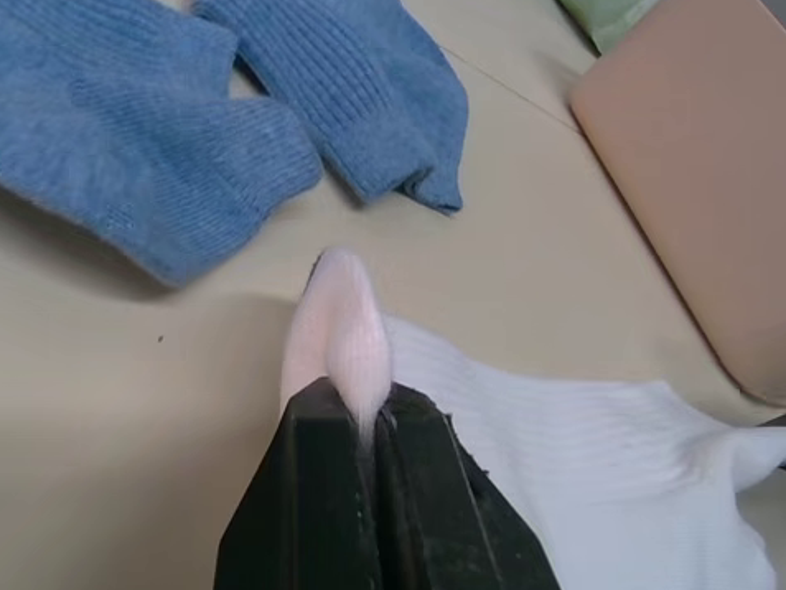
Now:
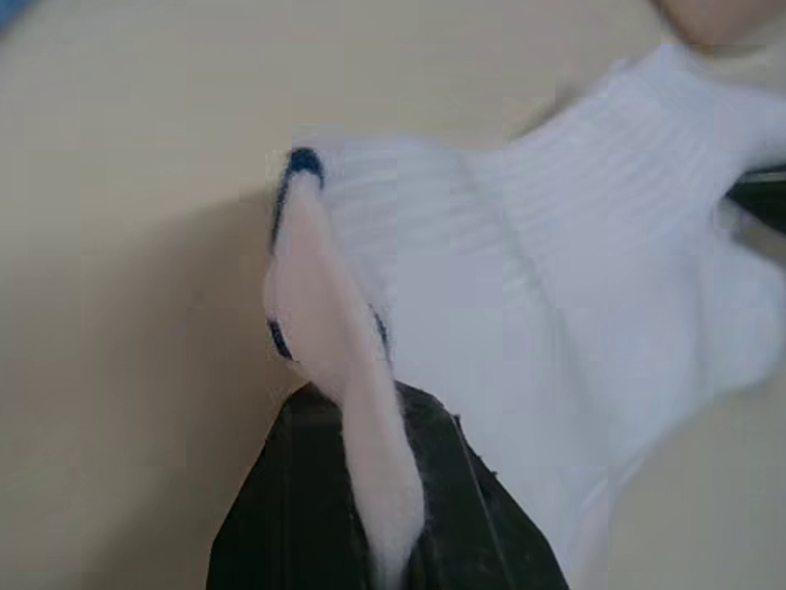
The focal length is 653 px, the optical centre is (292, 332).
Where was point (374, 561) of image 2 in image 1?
on the gripper
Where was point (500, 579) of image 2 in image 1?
on the gripper
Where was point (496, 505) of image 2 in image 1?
on the gripper
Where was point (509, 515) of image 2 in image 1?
on the gripper
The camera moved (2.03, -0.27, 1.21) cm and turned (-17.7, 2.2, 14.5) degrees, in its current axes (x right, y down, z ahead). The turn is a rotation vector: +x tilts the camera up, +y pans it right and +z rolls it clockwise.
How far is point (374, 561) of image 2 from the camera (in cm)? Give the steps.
Match in image 1: it moves with the camera, so can't triangulate
Depth by eye ≈ 6.1 cm
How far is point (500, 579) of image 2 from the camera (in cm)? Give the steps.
Match in image 1: it moves with the camera, so can't triangulate
Depth by eye ≈ 5.8 cm
